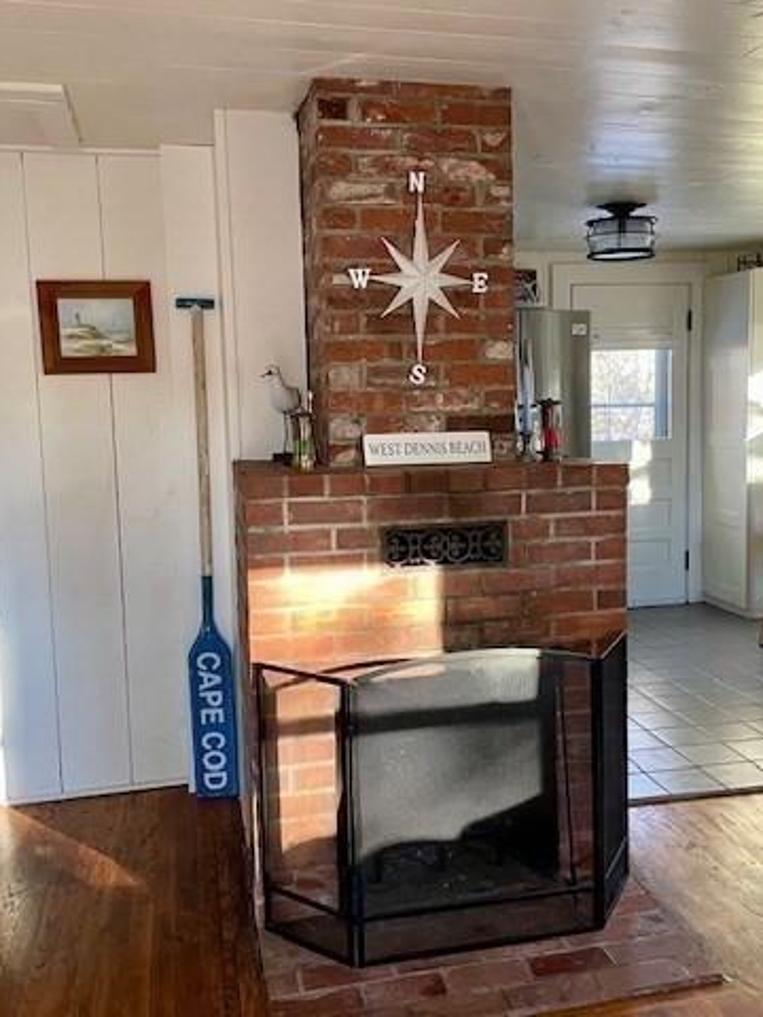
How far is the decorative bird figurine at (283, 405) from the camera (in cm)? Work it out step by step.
Endpoints: (272, 364), (296, 453)
True size ≈ 25.6 cm
Size in pixels = √((296 − 272)² + (453 − 364)²) = 92 px
Focal length ≈ 1020 px
Distance = focal length × true size / size in pixels = 1020 × 25.6 / 92 = 283.8 cm
